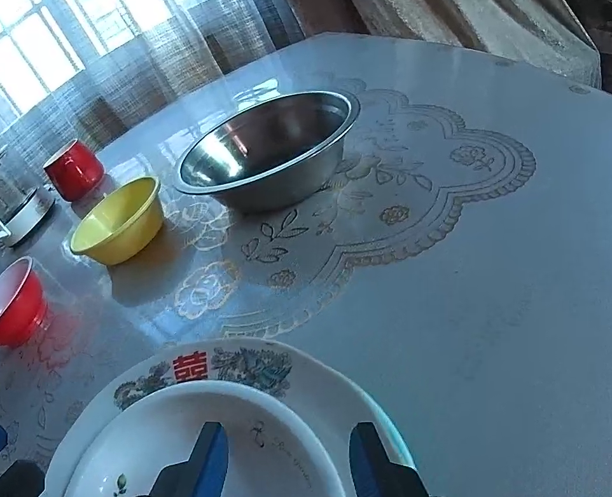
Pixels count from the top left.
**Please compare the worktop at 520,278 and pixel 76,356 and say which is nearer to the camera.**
The worktop at 520,278 is in front.

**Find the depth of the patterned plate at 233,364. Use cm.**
17.9 cm from the camera.

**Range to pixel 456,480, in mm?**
Maybe 139 mm.

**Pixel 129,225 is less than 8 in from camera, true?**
no

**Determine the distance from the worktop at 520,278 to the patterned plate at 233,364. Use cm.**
Looks like 16.7 cm.

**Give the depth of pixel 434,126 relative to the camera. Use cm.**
The depth is 35.7 cm.

